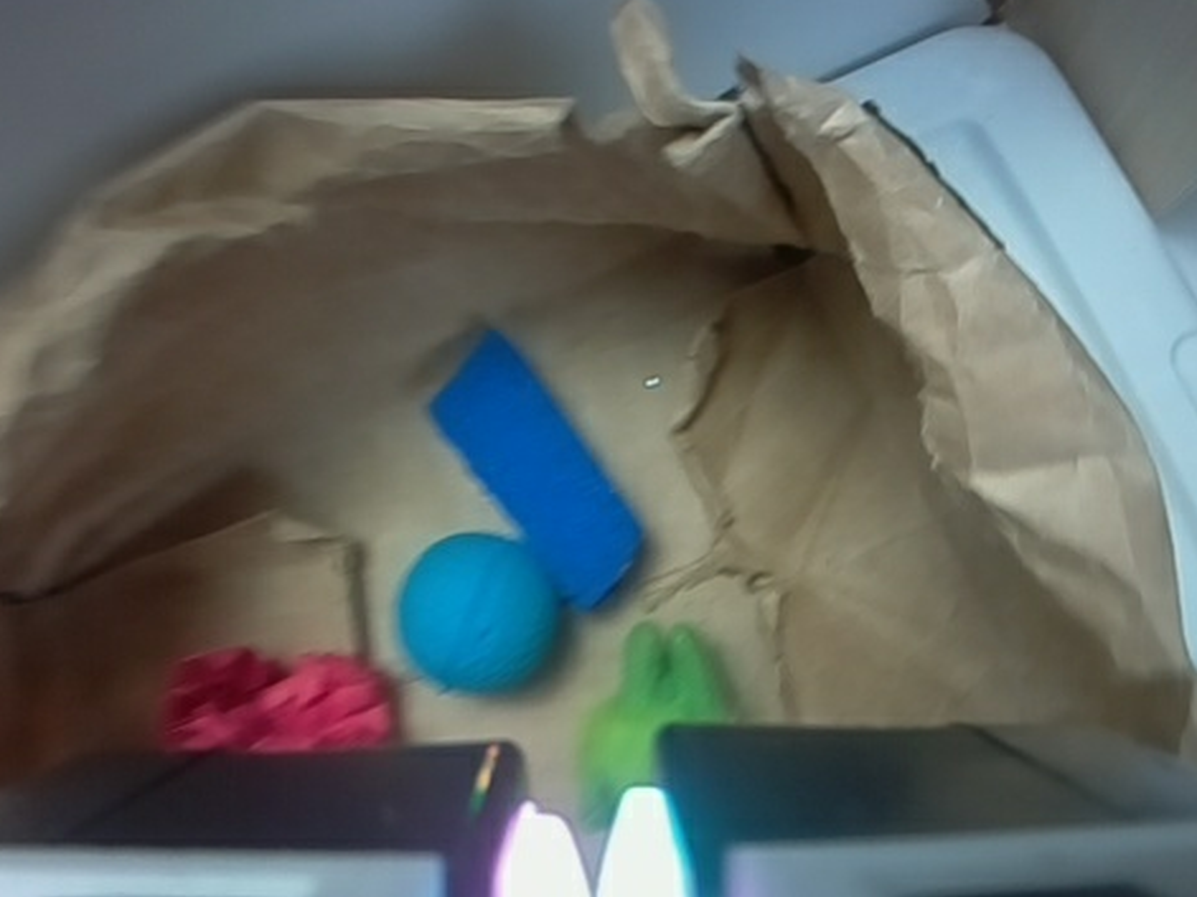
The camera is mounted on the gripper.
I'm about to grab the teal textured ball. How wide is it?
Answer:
3.7 centimeters
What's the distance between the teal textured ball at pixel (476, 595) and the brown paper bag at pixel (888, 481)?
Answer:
10.9 centimeters
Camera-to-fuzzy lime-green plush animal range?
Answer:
20.0 centimeters
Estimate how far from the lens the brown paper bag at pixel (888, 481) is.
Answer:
21.4 centimeters
